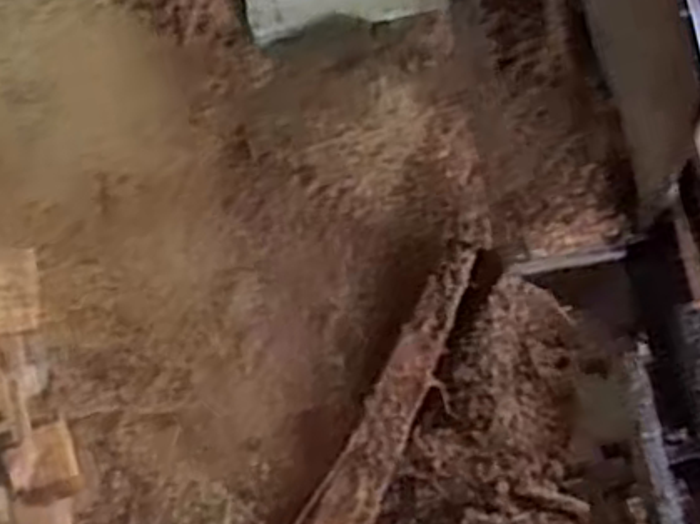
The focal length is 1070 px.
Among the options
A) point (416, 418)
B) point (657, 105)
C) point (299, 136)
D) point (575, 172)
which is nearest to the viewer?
point (657, 105)

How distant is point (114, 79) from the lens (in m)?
1.569

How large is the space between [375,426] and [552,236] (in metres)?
0.851

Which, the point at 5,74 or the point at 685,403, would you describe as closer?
the point at 685,403

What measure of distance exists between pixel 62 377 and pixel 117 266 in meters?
0.173

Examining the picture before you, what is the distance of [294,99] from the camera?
154.2cm

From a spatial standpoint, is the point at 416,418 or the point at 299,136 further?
the point at 299,136

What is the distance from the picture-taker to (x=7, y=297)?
102.3 cm

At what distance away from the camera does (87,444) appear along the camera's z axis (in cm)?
142.3

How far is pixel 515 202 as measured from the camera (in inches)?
23.63

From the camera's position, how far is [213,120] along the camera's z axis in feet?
5.109

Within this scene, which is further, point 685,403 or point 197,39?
point 197,39

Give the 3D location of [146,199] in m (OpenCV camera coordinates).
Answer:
(-0.293, -0.090, 1.538)

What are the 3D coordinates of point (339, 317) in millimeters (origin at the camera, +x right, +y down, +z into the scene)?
(-14, 77, 1466)

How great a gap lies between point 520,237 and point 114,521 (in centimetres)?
95.1

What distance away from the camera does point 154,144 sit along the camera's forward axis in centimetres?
155.5

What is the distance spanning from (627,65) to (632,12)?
39 millimetres

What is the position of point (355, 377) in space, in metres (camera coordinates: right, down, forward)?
(0.007, 0.156, 1.437)

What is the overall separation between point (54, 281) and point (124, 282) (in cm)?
9.5

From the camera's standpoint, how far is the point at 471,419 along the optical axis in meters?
1.397

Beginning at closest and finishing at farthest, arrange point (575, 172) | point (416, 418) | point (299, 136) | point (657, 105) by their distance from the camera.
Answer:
point (657, 105) → point (575, 172) → point (416, 418) → point (299, 136)

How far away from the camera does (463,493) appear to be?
134.8cm

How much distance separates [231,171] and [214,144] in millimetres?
47
